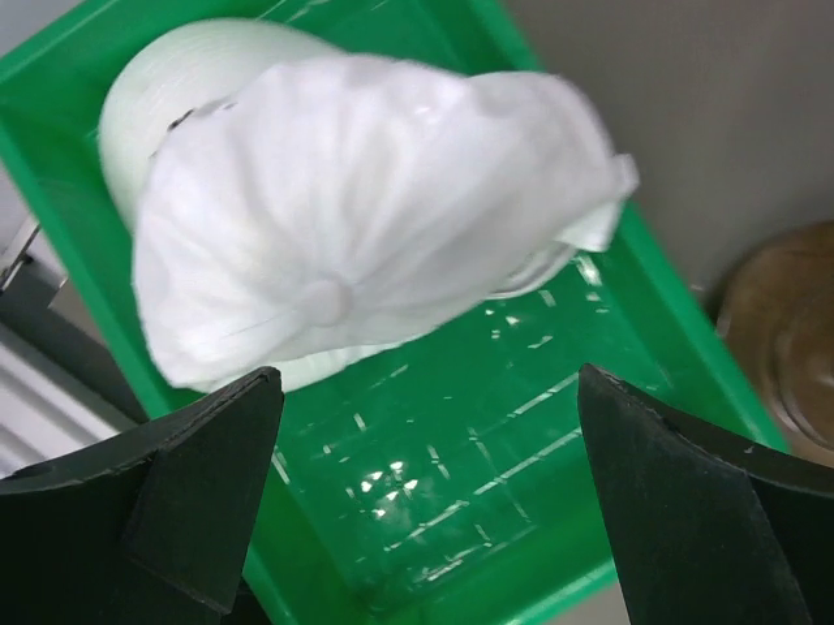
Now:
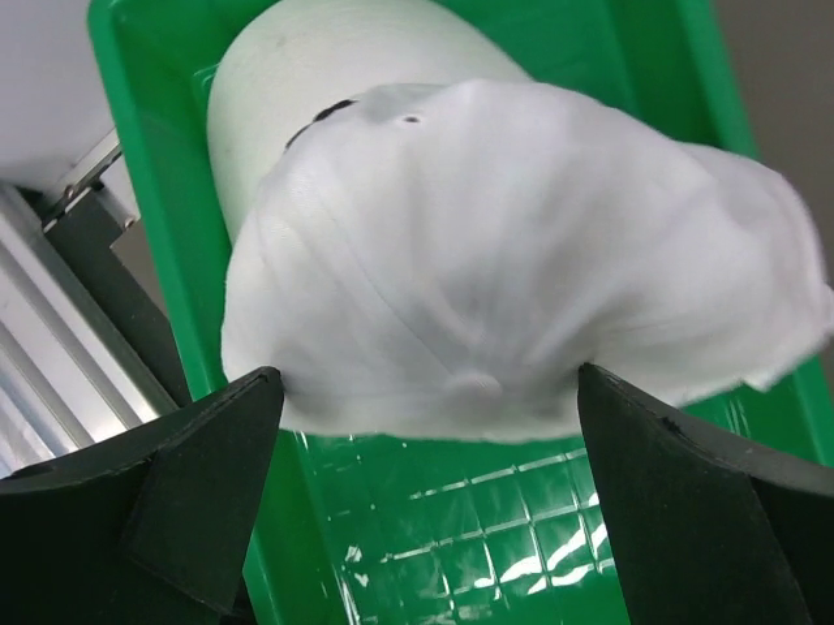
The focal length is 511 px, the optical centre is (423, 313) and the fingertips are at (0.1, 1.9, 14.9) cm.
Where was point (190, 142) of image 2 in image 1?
[95, 196]
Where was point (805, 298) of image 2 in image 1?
[586, 161]
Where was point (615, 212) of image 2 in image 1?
[395, 135]
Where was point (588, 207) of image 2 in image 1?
[372, 136]
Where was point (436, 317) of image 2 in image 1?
[284, 246]
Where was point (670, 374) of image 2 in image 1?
[496, 252]
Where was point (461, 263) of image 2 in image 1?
[291, 200]
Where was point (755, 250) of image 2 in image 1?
[510, 130]
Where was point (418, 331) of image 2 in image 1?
[275, 261]
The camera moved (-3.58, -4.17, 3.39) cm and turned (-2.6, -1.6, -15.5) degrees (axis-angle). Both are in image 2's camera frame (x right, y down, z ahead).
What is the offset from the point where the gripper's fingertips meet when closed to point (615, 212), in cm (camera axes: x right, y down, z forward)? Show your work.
Same point in image 1: (395, 135)
Lens distortion: small
Corrected for the turn = (395, 135) rotated by (2.6, 1.6, 15.5) degrees = (461, 110)
Disparity in x = 461 − 615 = -154 px
Pixels from centre = 461 − 423 = 38 px
Depth = (focal length × move right − pixels from centre × move ahead) ÷ disparity = (511 × (-3.58) − 38 × 3.39) ÷ (-154) = (-1829.38 − 128.82) ÷ (-154) = -1958.2 ÷ (-154) = 12.7 cm
Right of the camera = (x − centre x) × depth ÷ focal length = (615 − 423) × 12.7 ÷ 511 = 4.8 cm
Down from the camera = (y − centre y) × depth ÷ focal length = (212 − 313) × 12.7 ÷ 511 = -2.5 cm
From the fingertips = (right, down, depth) − fingertips = (4.8, -2.5, 12.7) − (0.1, 1.9, 14.9) = (4.7, -4.4, -2.2) cm
Would closing now pinch that exact spot? no
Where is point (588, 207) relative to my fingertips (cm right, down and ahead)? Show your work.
Same point in image 1: (372, 136)
Lens distortion: small
Corrected for the turn = (372, 136) rotated by (2.6, 1.6, 15.5) degrees = (438, 105)
Disparity in x = 438 − 588 = -150 px
Pixels from centre = 438 − 423 = 15 px
Depth = (focal length × move right − pixels from centre × move ahead) ÷ disparity = (511 × (-3.58) − 15 × 3.39) ÷ (-150) = (-1829.38 − 50.85) ÷ (-150) = -1880.23 ÷ (-150) = 12.5 cm
Right of the camera = (x − centre x) × depth ÷ focal length = (588 − 423) × 12.5 ÷ 511 = 4.0 cm
Down from the camera = (y − centre y) × depth ÷ focal length = (207 − 313) × 12.5 ÷ 511 = -2.6 cm
From the fingertips = (right, down, depth) − fingertips = (4.0, -2.6, 12.5) − (0.1, 1.9, 14.9) = (3.9, -4.5, -2.4) cm
Would closing now pinch that exact spot? no
